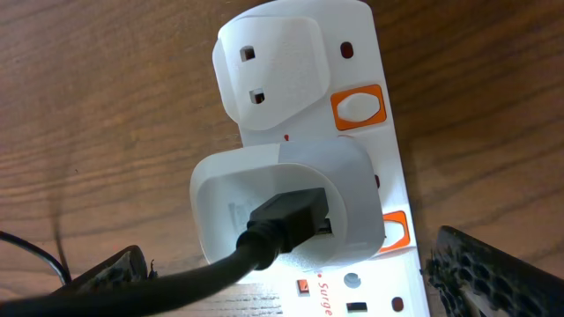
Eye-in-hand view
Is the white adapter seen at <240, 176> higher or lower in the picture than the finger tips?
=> higher
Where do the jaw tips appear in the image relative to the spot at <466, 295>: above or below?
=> above
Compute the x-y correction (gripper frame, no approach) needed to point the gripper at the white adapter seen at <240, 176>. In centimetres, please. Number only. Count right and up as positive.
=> -1.3, 2.6
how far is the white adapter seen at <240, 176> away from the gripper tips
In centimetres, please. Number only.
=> 3.1
